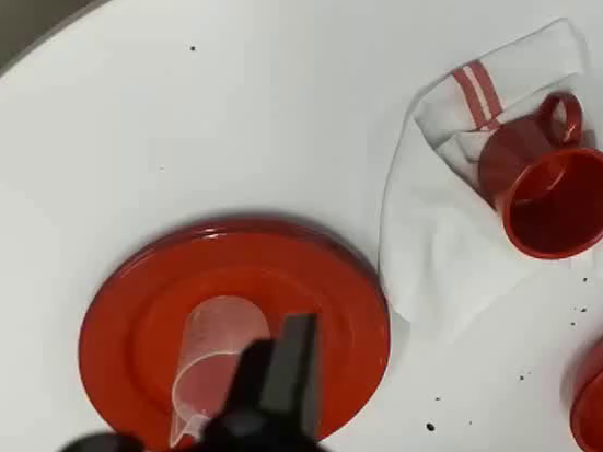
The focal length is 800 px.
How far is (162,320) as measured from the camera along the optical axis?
2.155 feet

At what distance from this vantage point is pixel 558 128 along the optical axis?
60.0 centimetres

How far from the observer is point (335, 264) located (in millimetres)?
655

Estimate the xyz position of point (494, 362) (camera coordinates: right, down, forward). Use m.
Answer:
(0.189, 0.135, 0.770)

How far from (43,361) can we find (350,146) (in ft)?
1.019

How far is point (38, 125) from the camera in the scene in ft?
1.867

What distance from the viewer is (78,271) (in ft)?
2.102

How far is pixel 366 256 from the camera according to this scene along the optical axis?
679 millimetres

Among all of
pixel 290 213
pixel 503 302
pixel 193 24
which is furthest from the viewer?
pixel 503 302

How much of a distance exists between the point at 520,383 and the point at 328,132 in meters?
0.357

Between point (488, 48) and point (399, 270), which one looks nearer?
point (488, 48)

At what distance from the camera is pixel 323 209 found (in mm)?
642

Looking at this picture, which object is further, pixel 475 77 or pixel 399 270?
pixel 399 270

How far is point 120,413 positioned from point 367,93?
0.340 meters

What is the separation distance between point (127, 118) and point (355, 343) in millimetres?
277

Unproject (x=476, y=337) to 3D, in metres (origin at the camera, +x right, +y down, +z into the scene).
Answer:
(0.167, 0.107, 0.750)

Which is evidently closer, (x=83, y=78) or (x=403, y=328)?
(x=83, y=78)

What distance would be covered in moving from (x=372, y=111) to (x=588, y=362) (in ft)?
1.246

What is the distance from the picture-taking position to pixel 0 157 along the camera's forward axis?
22.80 inches

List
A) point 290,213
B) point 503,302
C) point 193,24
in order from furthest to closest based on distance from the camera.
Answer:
point 503,302, point 290,213, point 193,24

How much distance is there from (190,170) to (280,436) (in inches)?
19.77

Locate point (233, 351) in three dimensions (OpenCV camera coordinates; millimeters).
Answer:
(-50, 95, 607)

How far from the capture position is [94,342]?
648mm
